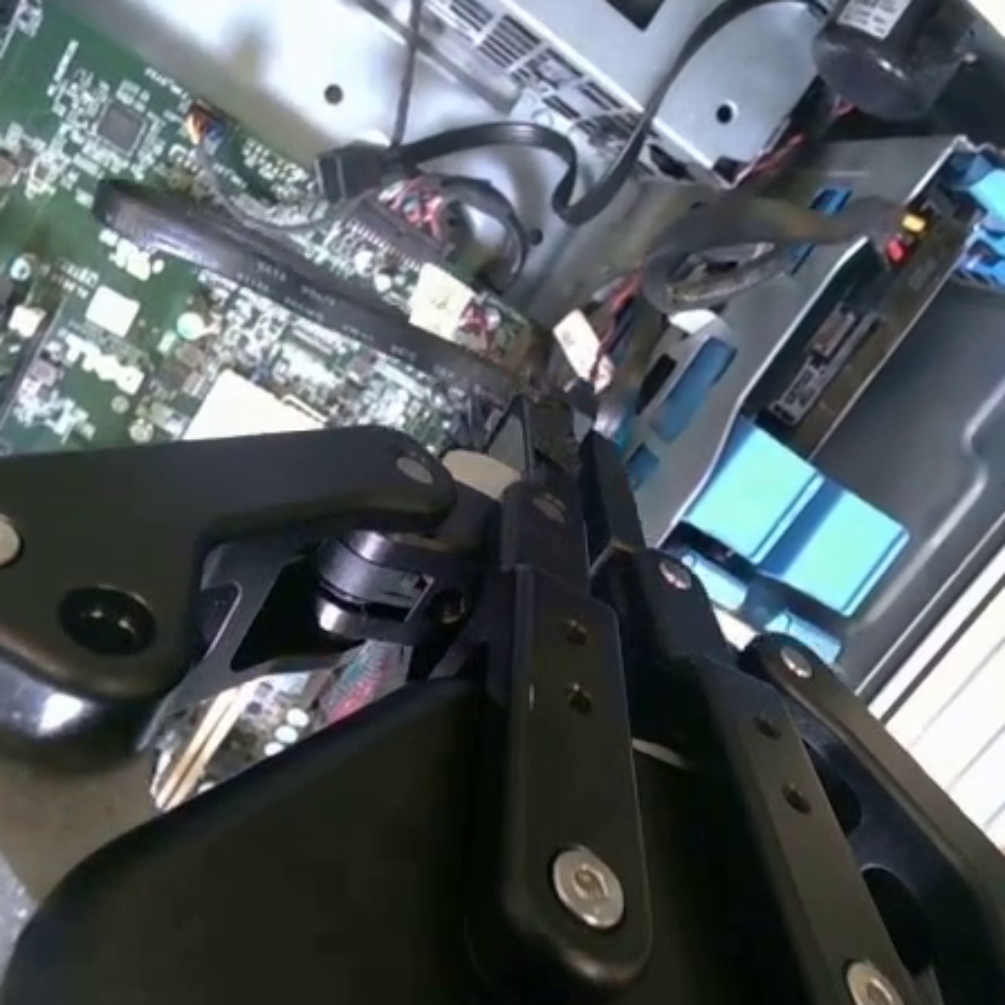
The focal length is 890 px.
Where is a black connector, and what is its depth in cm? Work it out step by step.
Position in the image: (353, 171)
Endpoints: (319, 181), (386, 162)
Size in the image = √((386 − 319)² + (181 − 162)²) = 70 px
True size ≈ 2.1 cm
Depth = focal length × true size ÷ size in the image = 890 × 2.1 ÷ 70 = 26.7 cm
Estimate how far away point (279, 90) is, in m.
0.288
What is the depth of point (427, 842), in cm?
7.0
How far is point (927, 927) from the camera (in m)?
0.089
